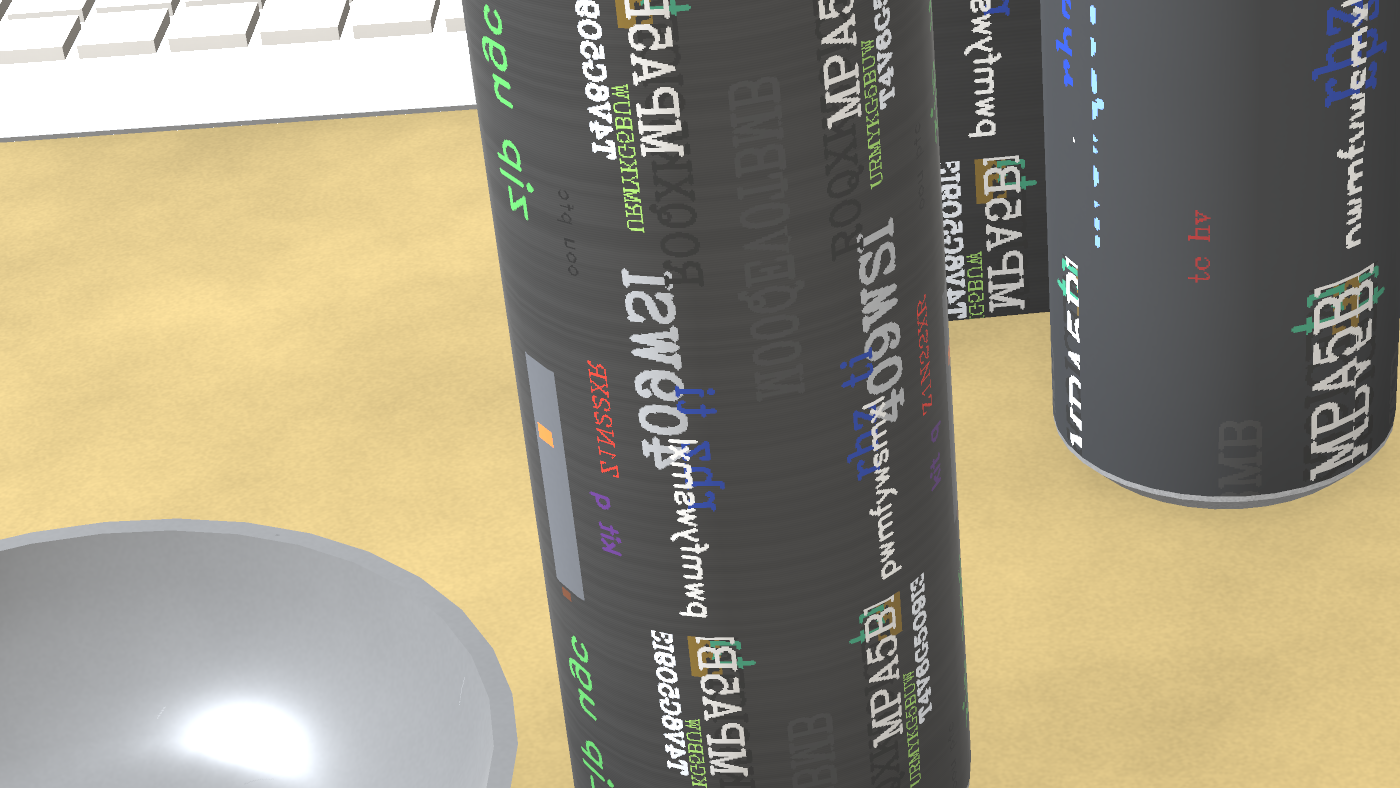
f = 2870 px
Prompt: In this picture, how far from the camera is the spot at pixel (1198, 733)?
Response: 39.0cm from the camera.

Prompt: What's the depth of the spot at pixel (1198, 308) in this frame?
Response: That's 41.4cm.

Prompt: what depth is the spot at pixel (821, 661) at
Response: Roughly 34.4cm.

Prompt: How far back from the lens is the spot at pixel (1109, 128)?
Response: About 40.7cm.

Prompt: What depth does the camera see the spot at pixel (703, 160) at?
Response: 30.8cm.

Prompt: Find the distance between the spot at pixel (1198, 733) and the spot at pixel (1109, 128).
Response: I'd say 8.6cm.

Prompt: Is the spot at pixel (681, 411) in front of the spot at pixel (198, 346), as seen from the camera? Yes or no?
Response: yes

